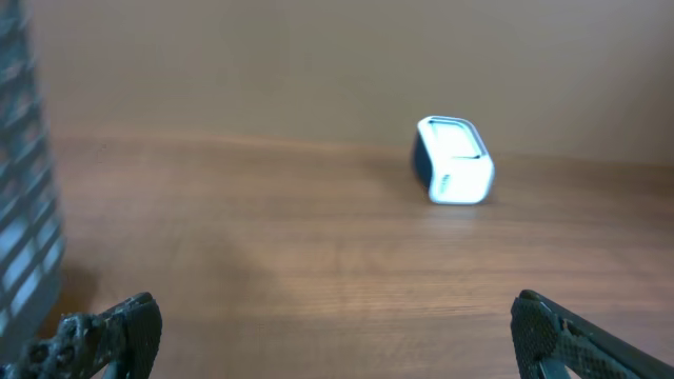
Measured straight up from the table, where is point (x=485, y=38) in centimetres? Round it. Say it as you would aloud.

twenty-one centimetres

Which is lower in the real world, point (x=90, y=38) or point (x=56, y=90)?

point (x=56, y=90)

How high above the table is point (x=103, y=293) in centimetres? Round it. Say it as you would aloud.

zero centimetres

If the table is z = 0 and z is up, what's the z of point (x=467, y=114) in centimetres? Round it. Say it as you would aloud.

seven centimetres

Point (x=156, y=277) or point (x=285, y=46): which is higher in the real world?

point (x=285, y=46)

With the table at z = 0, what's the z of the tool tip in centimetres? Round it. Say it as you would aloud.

seventeen centimetres

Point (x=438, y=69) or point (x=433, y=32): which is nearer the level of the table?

point (x=438, y=69)

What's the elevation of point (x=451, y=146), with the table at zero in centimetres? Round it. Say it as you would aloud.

seven centimetres

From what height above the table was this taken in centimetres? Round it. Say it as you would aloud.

twenty-five centimetres

